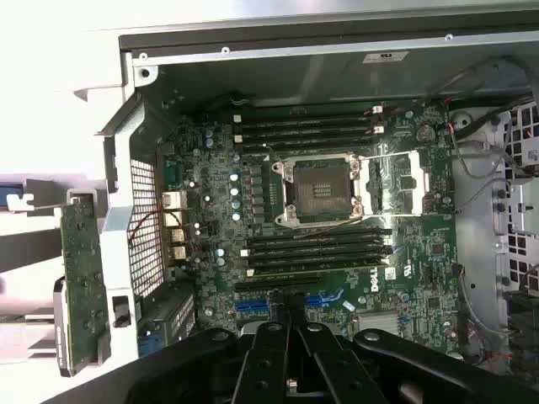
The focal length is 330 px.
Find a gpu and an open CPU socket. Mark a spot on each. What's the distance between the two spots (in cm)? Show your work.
Gpu: at (83, 282), depth ≈ 30.7 cm
Open CPU socket: at (319, 190), depth ≈ 34.9 cm
Difference in the image plane ≈ 24.3 cm
Depth difference = 34.9 - 30.7 = 4.2 cm
Distance = √(difference in the image plane² + depth difference²) = √(24.3² + 4.2²) = 24.7 cm
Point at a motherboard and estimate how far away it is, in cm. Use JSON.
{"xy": [211, 209], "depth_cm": 35.0}
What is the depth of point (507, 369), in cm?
36.3
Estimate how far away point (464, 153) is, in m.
0.363
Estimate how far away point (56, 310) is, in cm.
28.9
